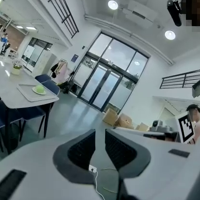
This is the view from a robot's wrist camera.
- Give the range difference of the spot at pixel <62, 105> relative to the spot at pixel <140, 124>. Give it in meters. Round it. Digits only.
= -1.3
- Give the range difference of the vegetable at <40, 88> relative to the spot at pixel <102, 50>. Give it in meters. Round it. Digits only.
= -2.9
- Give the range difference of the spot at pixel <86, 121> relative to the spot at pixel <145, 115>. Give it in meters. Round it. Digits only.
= -1.3
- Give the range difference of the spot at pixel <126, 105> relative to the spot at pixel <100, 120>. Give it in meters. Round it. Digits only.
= 0.7
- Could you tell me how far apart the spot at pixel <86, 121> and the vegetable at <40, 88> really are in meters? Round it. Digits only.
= 1.8
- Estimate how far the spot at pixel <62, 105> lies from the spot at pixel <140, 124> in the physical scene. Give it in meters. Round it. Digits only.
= 3.8
